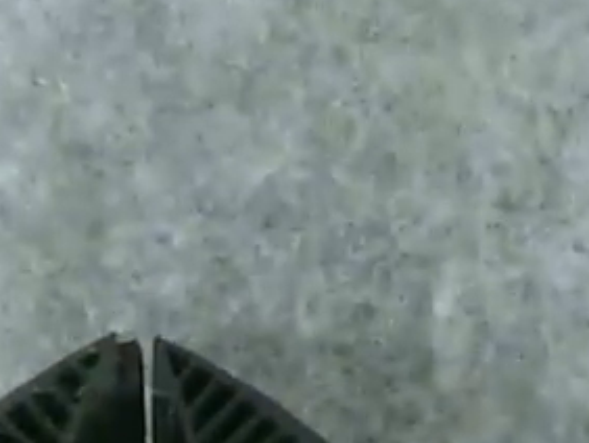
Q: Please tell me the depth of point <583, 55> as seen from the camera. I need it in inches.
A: roughly 5.5 inches
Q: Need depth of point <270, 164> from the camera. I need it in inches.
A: roughly 5.3 inches
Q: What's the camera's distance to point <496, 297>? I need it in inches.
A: roughly 5.4 inches
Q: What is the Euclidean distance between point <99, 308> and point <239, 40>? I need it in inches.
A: roughly 1.7 inches
